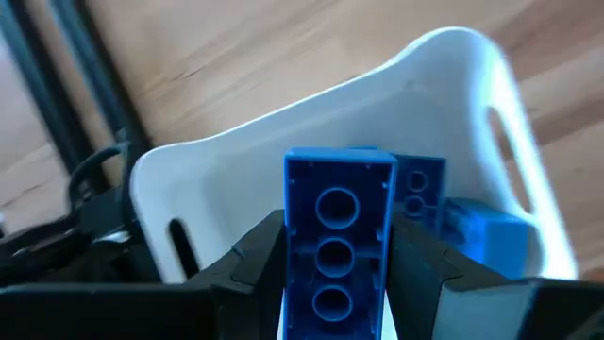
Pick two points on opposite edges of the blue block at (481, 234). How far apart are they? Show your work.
Actual span ≈ 4.7 cm
Endpoints: (444, 219), (526, 253)
Apparent span = √((526 − 444)² + (253 − 219)²) = 89 px
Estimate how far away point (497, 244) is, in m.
0.147
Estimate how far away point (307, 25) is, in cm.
22.1
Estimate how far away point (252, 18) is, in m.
0.229
